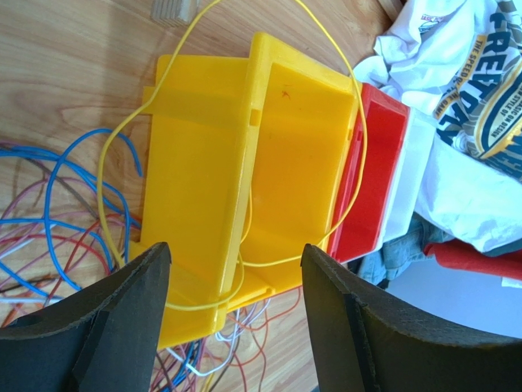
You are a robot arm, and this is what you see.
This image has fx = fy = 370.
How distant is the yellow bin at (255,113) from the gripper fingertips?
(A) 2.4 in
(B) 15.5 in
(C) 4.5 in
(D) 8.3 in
A
